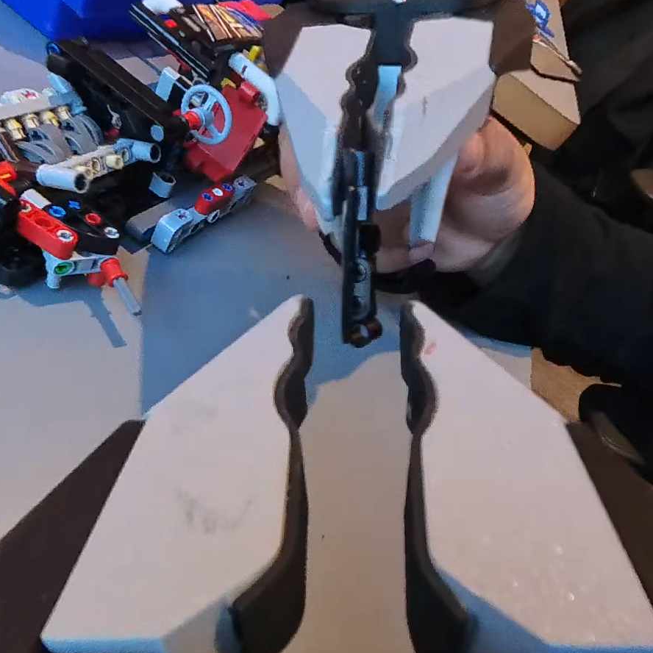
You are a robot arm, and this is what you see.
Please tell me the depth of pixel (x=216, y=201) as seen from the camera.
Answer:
27.6 centimetres
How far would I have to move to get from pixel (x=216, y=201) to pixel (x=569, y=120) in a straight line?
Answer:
38.7 centimetres
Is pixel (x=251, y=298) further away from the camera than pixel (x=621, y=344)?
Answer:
no
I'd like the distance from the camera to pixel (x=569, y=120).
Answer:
52.7 centimetres
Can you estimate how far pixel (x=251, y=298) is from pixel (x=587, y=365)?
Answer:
23.6 centimetres
